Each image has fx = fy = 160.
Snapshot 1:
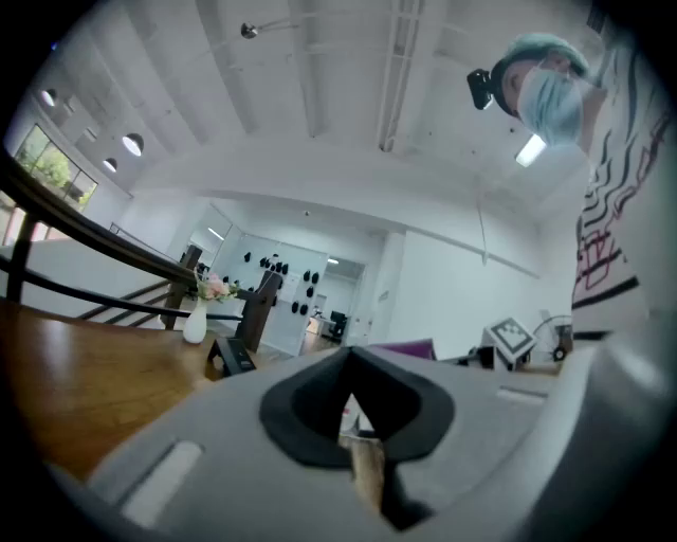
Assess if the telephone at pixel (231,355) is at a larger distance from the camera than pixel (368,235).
no
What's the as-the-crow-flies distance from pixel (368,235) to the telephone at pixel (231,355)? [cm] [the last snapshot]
Approximately 434 cm.
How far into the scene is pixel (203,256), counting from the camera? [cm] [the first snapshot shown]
Maybe 332 cm.
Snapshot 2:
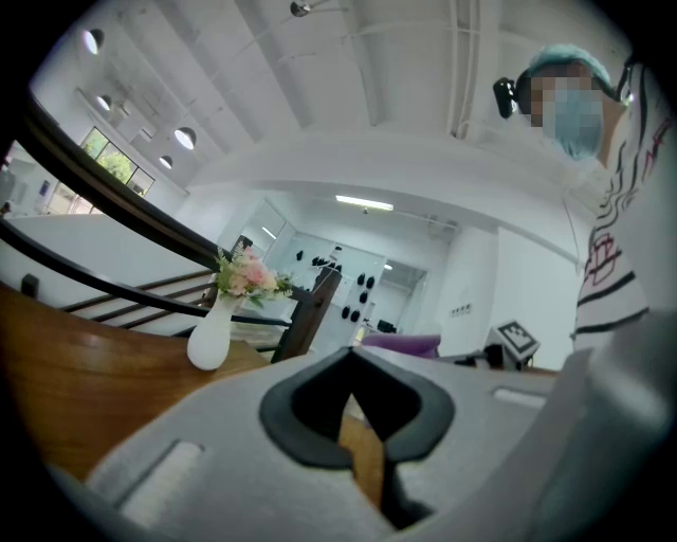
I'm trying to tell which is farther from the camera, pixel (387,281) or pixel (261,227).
Probably pixel (387,281).
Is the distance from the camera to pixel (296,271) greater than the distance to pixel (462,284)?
yes
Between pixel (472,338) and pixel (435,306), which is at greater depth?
Pixel (435,306), I'd say.
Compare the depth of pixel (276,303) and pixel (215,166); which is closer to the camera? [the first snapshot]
Pixel (215,166), by the look of it.
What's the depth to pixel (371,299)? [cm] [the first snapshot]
Close to 385 cm.
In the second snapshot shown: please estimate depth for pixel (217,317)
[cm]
Around 34 cm.
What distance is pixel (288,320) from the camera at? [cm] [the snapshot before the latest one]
About 378 cm from the camera.
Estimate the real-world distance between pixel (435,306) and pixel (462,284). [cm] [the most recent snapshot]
~123 cm
